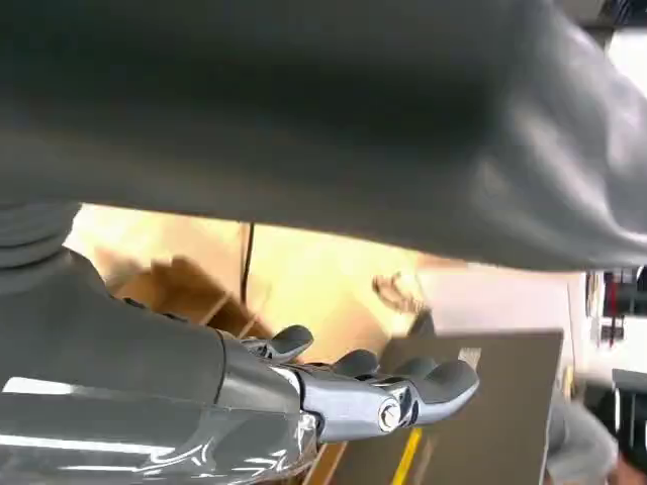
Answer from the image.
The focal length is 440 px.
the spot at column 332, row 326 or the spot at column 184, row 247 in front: the spot at column 184, row 247
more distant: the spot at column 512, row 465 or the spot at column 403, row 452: the spot at column 403, row 452
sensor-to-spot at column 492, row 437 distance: 454 mm
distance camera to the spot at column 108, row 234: 312 mm
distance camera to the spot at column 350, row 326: 588 mm
